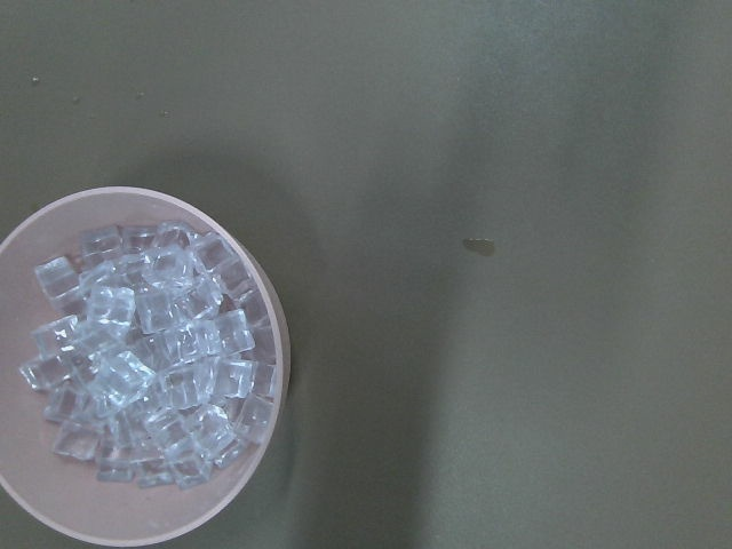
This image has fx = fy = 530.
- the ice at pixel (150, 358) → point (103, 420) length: 6 cm
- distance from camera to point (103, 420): 34 cm
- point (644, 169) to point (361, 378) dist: 23 cm
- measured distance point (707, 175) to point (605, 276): 9 cm
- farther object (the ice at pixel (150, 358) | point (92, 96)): Point (92, 96)
